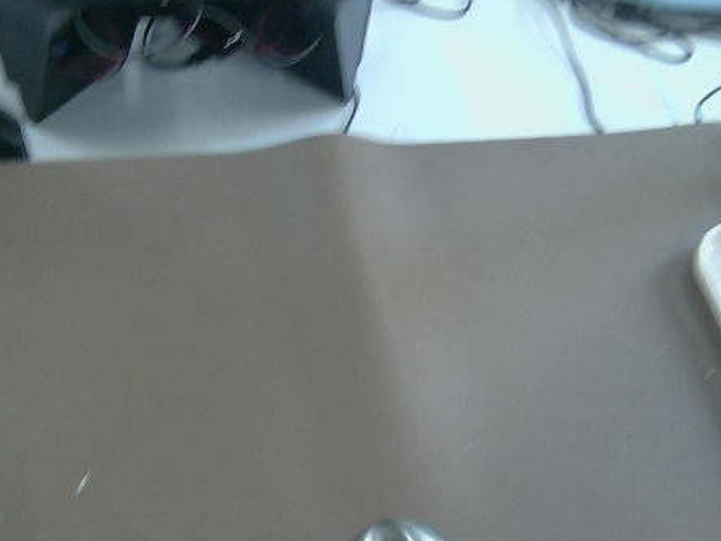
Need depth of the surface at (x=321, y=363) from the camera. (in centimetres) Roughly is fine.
37

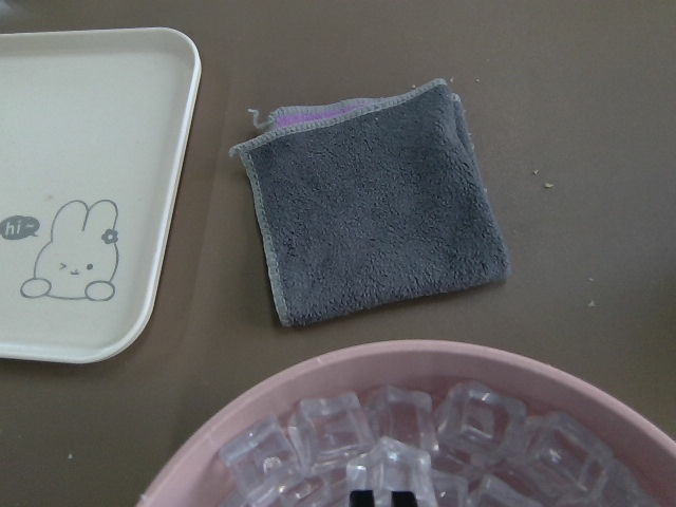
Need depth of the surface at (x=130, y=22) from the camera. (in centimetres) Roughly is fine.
35

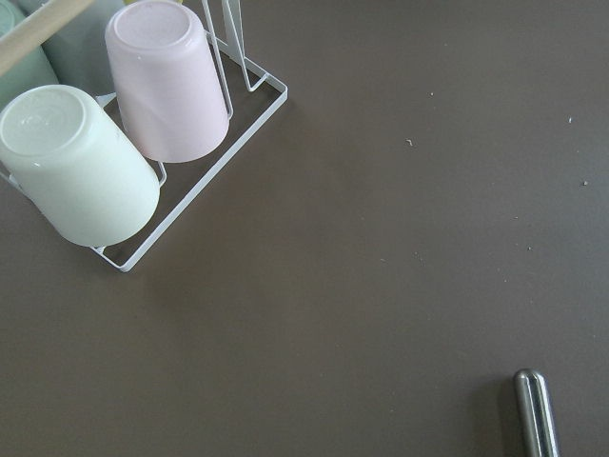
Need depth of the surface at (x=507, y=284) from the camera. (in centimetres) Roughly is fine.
40

